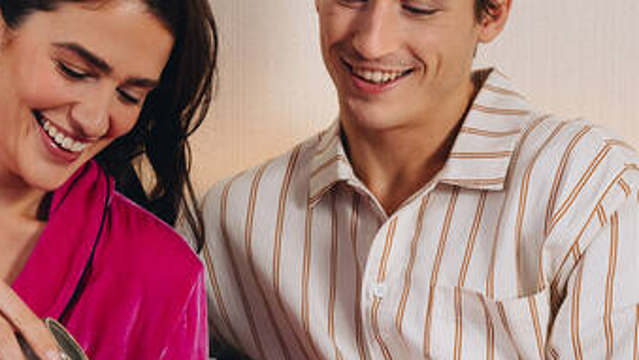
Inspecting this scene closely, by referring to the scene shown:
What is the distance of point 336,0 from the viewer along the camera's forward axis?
168 centimetres

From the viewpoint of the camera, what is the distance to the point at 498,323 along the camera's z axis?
161 centimetres

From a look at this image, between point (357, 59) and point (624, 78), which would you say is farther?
point (624, 78)

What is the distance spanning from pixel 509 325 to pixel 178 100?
1.64 ft

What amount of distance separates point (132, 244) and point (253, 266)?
237 millimetres

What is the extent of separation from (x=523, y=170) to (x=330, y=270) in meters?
0.29

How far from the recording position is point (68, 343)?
3.98ft

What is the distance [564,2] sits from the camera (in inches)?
91.4

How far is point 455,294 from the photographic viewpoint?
64.1 inches

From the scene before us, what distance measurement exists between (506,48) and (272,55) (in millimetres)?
413

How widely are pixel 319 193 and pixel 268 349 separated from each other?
23 centimetres

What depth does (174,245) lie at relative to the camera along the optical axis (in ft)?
5.27

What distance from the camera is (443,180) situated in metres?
1.65

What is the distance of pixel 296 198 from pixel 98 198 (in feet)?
1.01

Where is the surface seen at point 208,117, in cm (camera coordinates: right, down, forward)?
(-19, -11, 222)

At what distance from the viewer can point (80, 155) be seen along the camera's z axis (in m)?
1.51

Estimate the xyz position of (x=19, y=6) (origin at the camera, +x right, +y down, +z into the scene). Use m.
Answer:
(-0.35, -0.20, 1.49)

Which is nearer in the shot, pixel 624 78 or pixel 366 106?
pixel 366 106

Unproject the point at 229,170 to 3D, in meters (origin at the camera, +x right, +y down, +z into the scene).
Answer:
(-0.16, -0.02, 2.24)

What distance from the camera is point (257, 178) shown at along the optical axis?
71.9 inches

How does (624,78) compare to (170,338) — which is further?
(624,78)
